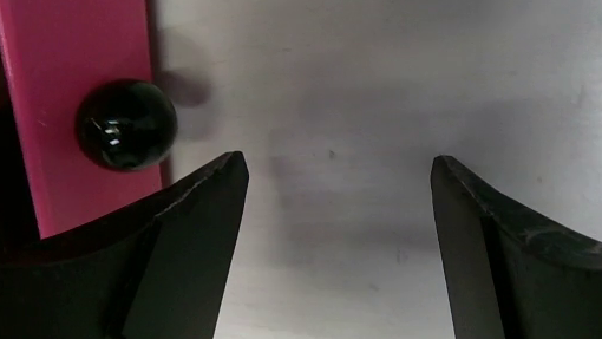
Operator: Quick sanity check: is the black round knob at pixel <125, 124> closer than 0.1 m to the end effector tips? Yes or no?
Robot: Yes
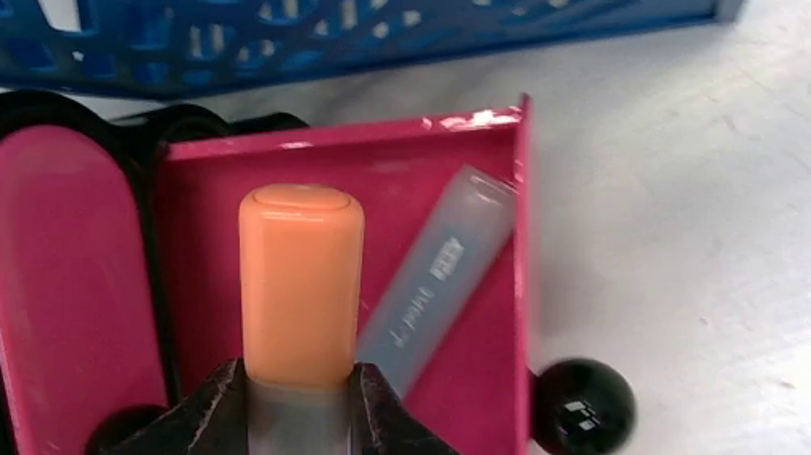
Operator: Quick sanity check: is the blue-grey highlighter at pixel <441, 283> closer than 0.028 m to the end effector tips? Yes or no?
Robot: No
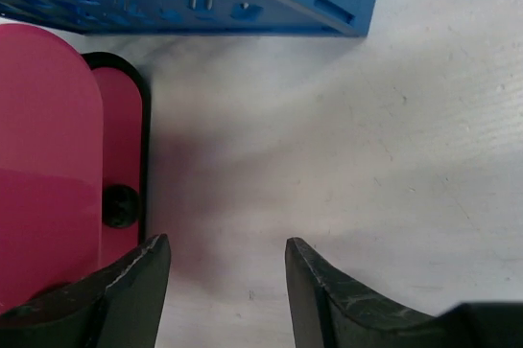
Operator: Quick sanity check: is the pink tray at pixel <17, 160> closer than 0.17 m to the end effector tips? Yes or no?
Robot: Yes
